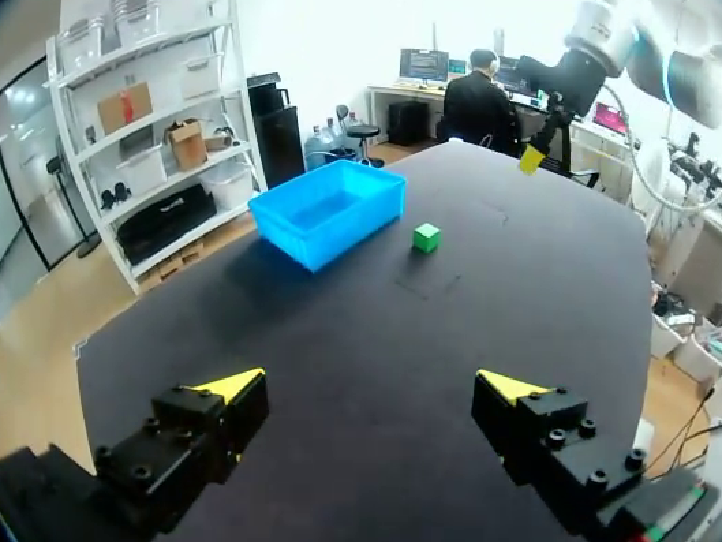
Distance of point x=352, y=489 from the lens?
0.19 m

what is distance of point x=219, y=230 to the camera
1.82 m

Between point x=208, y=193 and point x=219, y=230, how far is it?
0.27 m

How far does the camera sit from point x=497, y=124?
1.50 m

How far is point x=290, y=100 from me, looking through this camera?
2.01 m

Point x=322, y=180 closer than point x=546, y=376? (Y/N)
N

